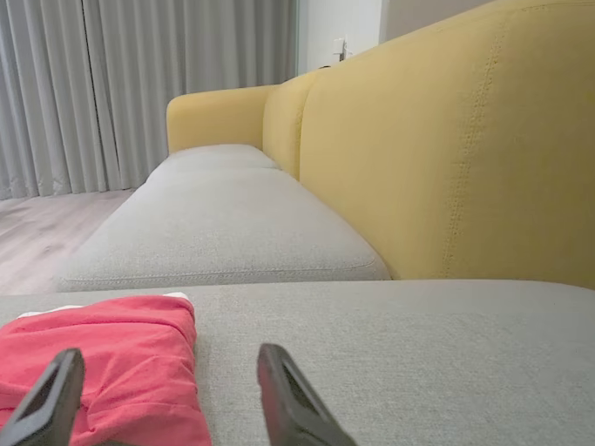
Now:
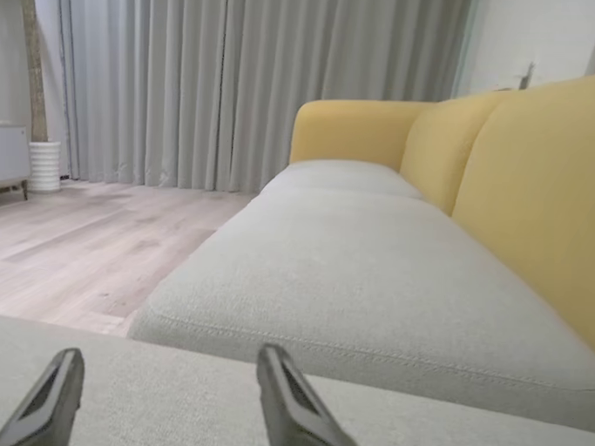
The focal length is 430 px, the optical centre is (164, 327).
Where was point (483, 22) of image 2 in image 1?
[306, 9]
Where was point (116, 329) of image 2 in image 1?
hidden
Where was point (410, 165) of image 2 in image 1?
[267, 141]
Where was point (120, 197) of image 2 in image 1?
[17, 211]
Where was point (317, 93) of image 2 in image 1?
[182, 89]
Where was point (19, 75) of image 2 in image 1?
out of view
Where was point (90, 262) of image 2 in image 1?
[2, 273]
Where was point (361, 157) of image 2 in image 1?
[229, 140]
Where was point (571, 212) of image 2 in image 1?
[354, 156]
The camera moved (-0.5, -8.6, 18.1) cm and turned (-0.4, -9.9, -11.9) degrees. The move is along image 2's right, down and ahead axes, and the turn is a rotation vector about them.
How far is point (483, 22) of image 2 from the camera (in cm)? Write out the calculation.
Match in image 1: (306, 9)
Lens distortion: too large to triangulate
Estimated depth ≈ 236.5 cm
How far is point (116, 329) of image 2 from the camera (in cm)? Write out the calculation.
Match in image 1: hidden, so can't triangulate
Estimated depth ≈ 125.6 cm
